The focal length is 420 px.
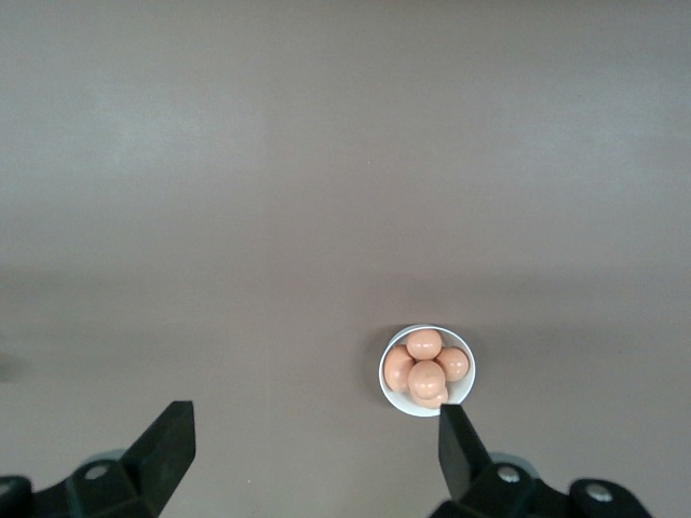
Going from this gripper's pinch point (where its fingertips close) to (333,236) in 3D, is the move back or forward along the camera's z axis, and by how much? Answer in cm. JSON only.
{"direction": "forward", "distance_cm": 36.2}

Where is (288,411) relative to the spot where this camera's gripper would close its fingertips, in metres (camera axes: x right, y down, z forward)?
(-0.070, 0.146, 0.404)

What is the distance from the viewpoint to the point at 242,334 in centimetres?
54.8

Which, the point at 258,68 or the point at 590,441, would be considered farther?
the point at 590,441

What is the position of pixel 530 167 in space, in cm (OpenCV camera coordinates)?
(22.5, -11.4, 51.2)

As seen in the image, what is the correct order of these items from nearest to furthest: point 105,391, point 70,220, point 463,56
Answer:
point 463,56, point 70,220, point 105,391

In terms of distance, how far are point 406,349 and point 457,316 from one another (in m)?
0.082

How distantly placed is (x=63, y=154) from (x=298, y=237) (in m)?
0.305

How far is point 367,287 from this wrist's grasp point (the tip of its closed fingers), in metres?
0.377

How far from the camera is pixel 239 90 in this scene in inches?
19.48

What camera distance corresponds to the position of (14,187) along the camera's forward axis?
1.688ft

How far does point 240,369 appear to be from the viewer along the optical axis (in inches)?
21.92

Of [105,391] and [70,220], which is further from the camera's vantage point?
[105,391]

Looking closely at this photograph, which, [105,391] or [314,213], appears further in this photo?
[105,391]

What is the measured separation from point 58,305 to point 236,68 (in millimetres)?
382

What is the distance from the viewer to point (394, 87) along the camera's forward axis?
0.495 meters

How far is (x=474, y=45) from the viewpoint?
48.7 centimetres

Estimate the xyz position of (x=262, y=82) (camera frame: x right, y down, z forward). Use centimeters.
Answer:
(-10.1, -21.1, 49.3)

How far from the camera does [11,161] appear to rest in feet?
1.669

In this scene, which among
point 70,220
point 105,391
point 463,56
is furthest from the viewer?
point 105,391

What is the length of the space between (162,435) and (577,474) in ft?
2.119

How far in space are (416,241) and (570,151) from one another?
0.713ft

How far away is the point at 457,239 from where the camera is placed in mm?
527

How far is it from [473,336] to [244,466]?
36.5cm

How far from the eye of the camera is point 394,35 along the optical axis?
0.484 metres

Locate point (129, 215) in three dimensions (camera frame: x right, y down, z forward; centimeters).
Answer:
(-27.5, -5.7, 52.1)

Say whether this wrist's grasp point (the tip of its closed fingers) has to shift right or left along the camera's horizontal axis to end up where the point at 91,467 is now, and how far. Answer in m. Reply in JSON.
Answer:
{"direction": "left", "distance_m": 0.055}
